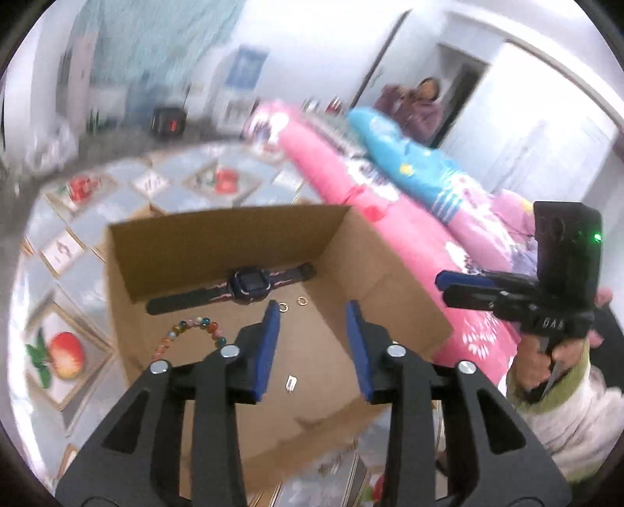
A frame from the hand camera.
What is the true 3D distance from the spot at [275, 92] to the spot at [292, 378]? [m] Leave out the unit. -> 2.274
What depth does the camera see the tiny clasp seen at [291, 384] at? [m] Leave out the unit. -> 0.235
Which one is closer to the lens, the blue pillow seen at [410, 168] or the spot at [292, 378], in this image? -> spot at [292, 378]
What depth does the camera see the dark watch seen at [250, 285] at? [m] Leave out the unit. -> 0.291
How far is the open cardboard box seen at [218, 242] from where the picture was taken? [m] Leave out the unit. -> 0.244
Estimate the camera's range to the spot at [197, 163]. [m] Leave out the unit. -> 0.447
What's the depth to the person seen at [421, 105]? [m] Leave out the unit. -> 1.611
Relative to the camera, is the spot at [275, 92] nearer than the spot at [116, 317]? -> nope
